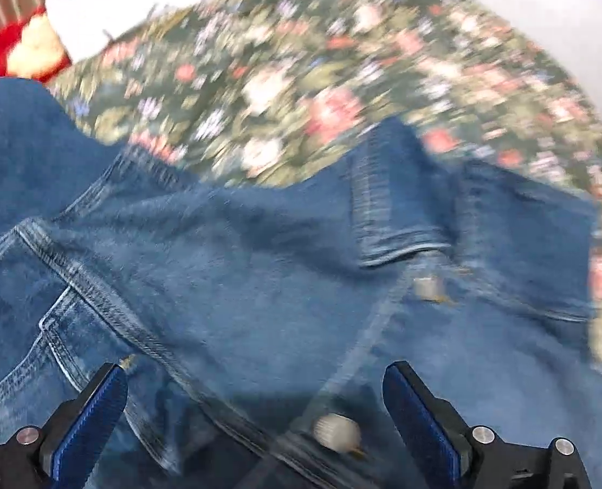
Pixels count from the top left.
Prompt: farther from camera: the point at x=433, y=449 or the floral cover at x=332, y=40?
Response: floral cover at x=332, y=40

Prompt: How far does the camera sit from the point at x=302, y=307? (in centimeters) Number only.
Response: 17.6

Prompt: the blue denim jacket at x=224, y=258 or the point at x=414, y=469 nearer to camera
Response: point at x=414, y=469

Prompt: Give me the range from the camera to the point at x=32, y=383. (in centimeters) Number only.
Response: 14.7

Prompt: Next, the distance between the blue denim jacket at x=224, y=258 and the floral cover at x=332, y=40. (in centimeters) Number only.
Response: 31.0

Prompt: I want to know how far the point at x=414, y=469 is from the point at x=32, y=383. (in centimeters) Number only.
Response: 23.0

